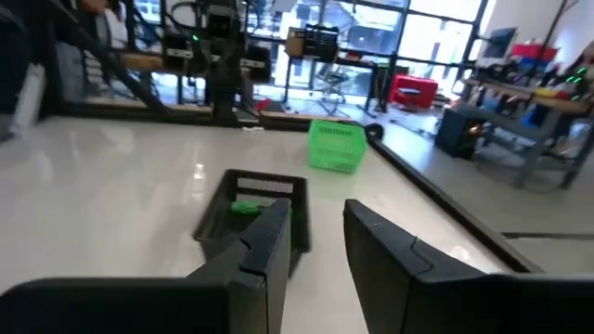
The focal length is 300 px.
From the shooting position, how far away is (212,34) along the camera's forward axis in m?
0.518

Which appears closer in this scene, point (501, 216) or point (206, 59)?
point (206, 59)

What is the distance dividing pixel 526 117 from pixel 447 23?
1.888 m

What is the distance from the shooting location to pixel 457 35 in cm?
425.5

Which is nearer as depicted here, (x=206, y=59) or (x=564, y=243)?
(x=206, y=59)

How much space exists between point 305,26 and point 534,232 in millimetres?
3088

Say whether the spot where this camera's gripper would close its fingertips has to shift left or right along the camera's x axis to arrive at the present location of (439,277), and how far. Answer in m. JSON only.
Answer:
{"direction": "right", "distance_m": 0.017}

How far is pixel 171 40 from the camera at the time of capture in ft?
1.698

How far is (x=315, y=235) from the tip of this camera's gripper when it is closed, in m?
0.291

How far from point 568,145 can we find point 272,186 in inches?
154.22

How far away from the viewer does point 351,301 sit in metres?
0.300

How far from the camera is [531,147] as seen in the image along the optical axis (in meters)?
2.882

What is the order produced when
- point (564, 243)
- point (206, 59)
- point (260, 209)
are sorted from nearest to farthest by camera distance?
point (260, 209), point (206, 59), point (564, 243)

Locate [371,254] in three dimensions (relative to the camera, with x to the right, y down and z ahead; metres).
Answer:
(0.020, 0.024, 0.079)

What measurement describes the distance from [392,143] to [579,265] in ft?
6.469

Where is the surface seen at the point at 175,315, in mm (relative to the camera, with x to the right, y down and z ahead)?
(-14, 18, 35)

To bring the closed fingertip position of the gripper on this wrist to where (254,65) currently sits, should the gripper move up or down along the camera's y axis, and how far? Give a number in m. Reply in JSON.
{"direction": "up", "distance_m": 0.203}

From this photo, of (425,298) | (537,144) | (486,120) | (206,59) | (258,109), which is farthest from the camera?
(486,120)

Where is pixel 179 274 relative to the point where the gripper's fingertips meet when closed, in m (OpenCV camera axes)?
(-0.125, 0.090, 0.189)

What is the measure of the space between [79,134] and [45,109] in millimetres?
152

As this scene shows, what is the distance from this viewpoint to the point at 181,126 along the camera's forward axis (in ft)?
2.251

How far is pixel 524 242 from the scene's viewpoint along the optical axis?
6.533 feet

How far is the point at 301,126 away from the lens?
781 millimetres

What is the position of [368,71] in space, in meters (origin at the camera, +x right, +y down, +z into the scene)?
(1.052, -1.344, 4.366)

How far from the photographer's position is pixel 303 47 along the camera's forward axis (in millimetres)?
3726

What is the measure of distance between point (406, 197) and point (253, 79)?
0.352m

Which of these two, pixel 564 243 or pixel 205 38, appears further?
pixel 564 243
